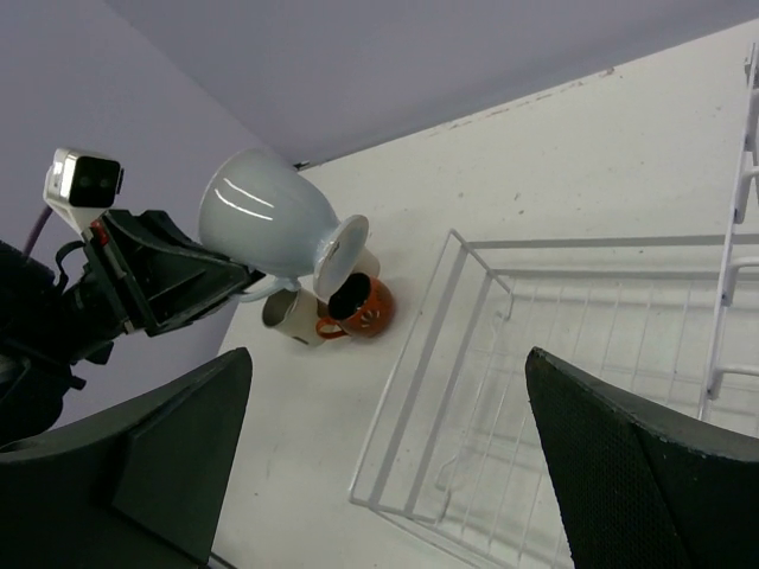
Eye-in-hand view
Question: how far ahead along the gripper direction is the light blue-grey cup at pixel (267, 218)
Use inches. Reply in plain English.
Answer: Measured along the approach axis, the fingertips are short of the light blue-grey cup at pixel (267, 218) by 5.7 inches.

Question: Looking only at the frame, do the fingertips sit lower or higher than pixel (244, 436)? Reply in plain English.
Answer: The fingertips are higher in the frame.

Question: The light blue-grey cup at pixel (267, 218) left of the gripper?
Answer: Yep.

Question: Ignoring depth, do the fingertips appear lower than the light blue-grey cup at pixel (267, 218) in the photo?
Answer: Yep.

